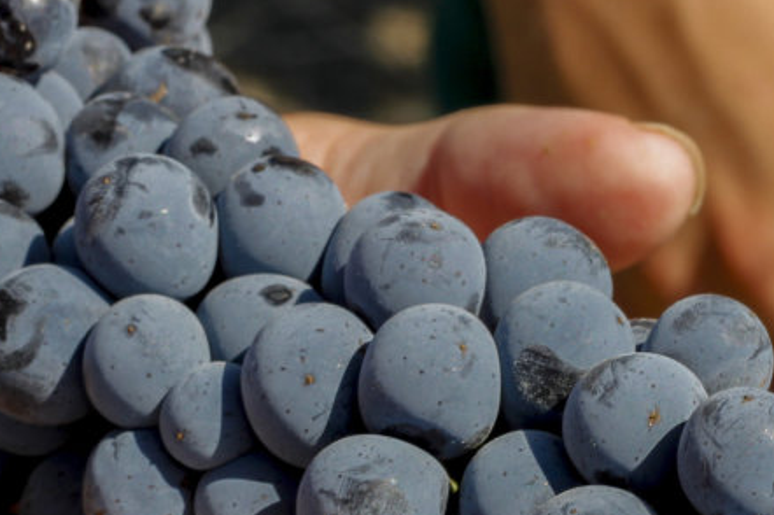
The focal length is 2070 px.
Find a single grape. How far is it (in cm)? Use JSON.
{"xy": [305, 380], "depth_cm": 19.9}
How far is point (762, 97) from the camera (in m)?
0.29
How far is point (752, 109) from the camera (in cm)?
29.0
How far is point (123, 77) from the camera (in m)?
0.24
